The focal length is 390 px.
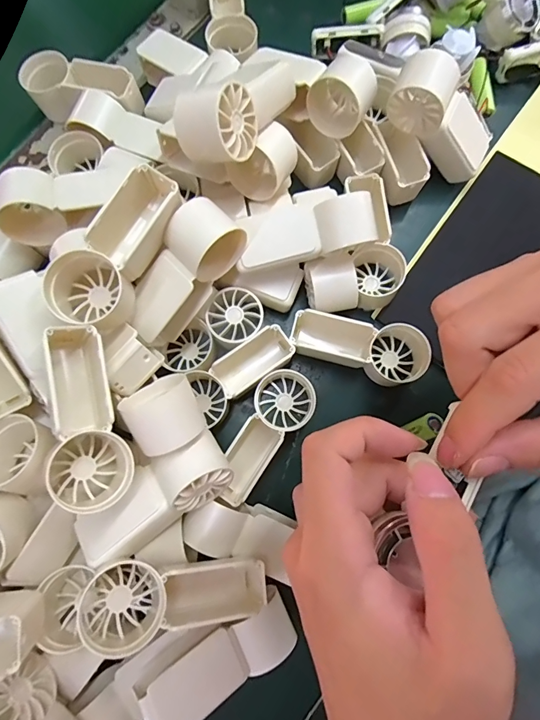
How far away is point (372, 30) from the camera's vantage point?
0.313m

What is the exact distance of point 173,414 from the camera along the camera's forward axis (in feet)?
0.689

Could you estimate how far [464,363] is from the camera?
15.9 cm

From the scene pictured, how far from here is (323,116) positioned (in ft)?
0.941

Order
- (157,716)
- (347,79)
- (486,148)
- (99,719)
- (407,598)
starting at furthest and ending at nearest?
(486,148), (347,79), (99,719), (157,716), (407,598)

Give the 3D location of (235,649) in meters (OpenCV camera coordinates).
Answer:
(-0.020, 0.166, 0.226)

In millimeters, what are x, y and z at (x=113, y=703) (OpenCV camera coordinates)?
(-94, 206, 236)

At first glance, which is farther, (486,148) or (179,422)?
(486,148)

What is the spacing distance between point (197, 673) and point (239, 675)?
24 millimetres

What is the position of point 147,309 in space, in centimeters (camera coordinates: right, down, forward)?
(-7.6, -3.1, 24.3)

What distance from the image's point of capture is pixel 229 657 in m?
0.224

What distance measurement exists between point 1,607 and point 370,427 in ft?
0.639

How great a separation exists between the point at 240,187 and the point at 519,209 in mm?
221

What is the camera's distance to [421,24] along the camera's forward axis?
303 mm

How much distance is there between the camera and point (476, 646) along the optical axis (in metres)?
0.116

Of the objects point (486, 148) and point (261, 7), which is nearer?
point (486, 148)

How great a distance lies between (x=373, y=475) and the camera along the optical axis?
172 millimetres

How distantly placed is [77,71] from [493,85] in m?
0.336

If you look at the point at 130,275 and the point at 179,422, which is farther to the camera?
the point at 130,275

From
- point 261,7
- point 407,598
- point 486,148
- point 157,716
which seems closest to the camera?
point 407,598

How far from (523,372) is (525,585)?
0.831 ft

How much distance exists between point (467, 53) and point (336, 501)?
13.80 inches

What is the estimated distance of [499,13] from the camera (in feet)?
0.995
